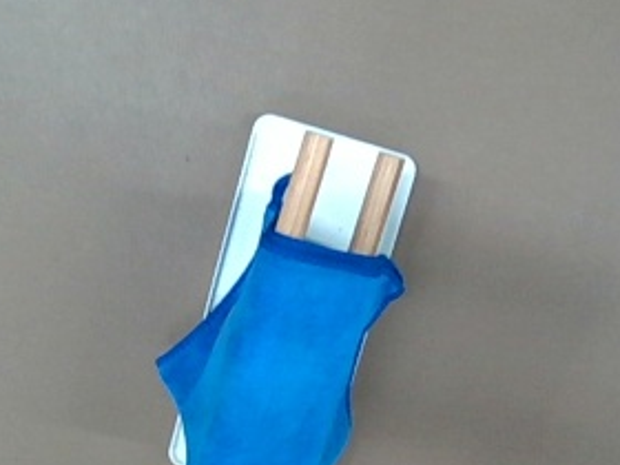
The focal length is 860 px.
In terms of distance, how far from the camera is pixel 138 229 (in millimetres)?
565

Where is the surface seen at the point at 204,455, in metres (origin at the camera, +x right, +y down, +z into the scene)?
(-0.055, 0.117, 0.443)

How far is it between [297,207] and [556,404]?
27.0 cm

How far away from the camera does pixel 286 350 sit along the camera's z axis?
1.450 ft

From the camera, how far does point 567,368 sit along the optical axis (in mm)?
583

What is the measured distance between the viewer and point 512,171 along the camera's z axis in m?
0.568

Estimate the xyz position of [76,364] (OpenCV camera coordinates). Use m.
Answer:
(-0.155, 0.089, 0.574)

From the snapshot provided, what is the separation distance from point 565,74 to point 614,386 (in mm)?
216

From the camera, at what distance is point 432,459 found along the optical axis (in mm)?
588

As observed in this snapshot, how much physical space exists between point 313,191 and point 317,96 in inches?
5.65

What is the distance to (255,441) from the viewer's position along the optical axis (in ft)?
1.461

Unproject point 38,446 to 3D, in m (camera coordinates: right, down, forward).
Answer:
(-0.184, 0.146, 0.580)

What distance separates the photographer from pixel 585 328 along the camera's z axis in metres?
0.580

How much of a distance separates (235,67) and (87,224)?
0.451ft

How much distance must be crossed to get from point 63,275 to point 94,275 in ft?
0.065

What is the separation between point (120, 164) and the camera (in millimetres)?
561

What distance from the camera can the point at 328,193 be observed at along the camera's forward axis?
544 millimetres

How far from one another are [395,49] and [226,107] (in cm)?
11.2
